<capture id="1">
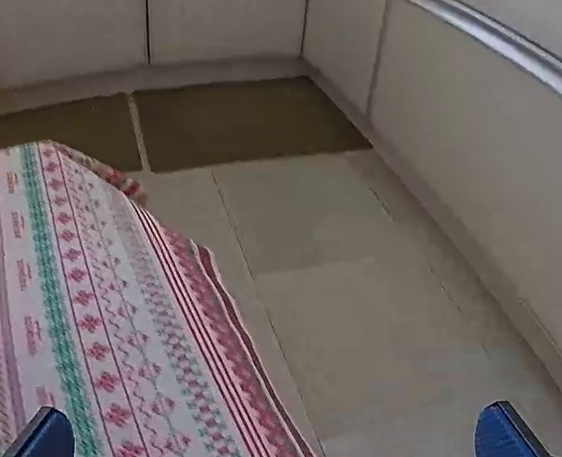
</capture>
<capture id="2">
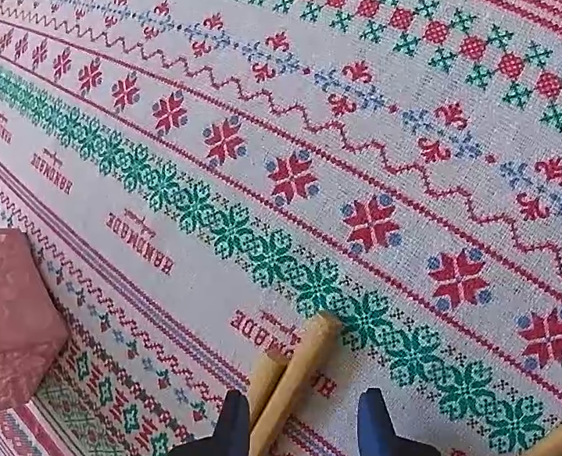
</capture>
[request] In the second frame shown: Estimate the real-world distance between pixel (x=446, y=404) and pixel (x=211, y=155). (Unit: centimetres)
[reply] about 11.0 cm
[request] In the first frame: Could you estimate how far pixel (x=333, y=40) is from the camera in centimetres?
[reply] about 114.1 cm
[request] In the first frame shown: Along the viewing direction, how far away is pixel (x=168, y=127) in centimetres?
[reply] about 114.8 cm
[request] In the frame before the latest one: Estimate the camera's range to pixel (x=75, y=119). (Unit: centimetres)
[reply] about 114.5 cm
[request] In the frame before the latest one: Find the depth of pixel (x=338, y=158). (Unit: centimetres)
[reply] about 109.3 cm
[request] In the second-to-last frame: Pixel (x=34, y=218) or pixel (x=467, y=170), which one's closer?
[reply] pixel (x=34, y=218)
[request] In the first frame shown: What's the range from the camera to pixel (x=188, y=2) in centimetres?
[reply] about 113.3 cm
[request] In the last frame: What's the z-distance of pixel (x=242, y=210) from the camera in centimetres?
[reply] about 15.7 cm
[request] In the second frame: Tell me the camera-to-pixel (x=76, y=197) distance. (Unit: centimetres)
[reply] about 20.3 cm
